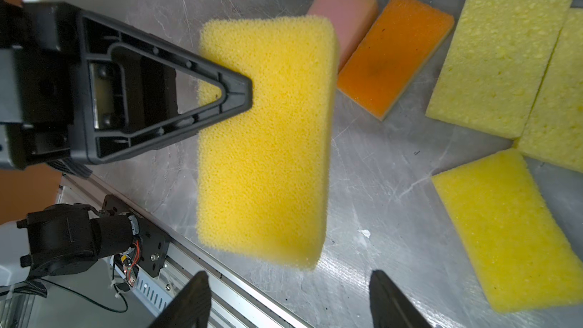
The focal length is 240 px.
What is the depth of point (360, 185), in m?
0.278
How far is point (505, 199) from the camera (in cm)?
20.5
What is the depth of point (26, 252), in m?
0.302
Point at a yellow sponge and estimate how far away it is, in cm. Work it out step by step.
Position in the image: (266, 142)
Opposite edges: (264, 260), (269, 19)
Size in pixels = sqrt((269 - 264)^2 + (260 - 19)^2) = 241 px
Real size ≈ 11.6 cm
Distance from the camera = focal length * real size / size in pixels = 240 * 11.6 / 241 = 11.6 cm
